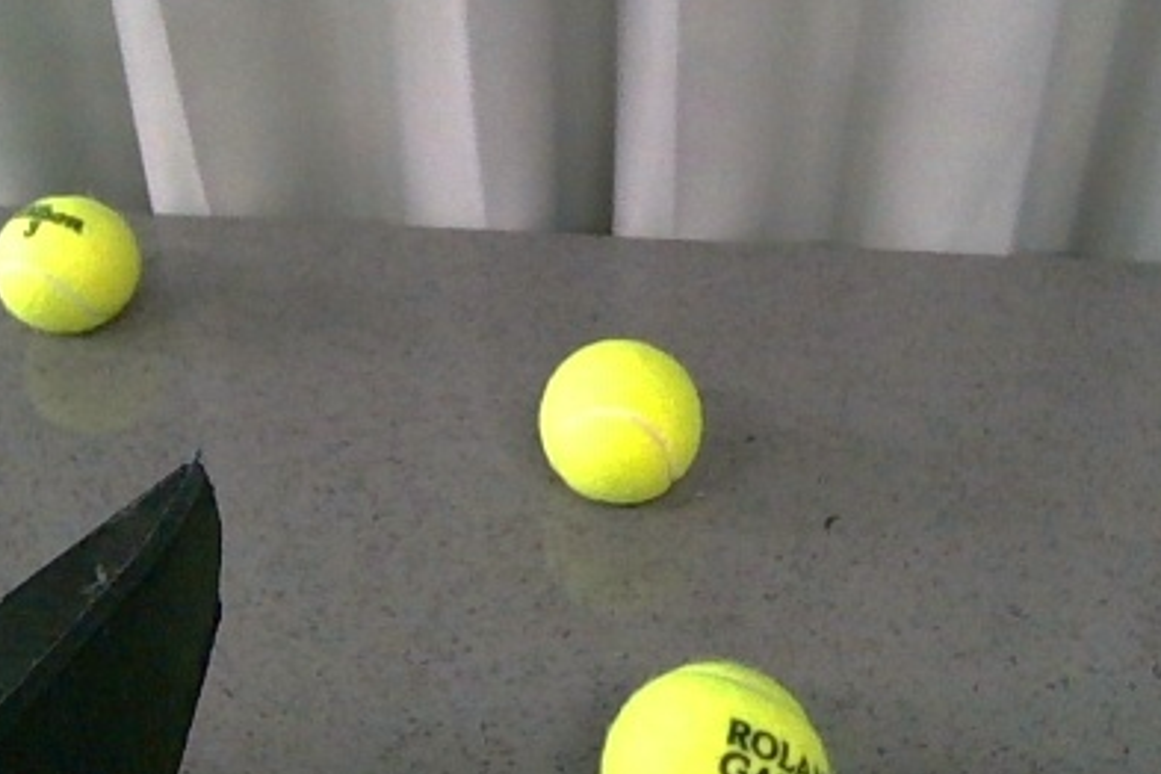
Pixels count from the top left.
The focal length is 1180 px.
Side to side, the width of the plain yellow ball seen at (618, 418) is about 6.8 centimetres.
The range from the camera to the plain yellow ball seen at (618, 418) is 46.4 centimetres.
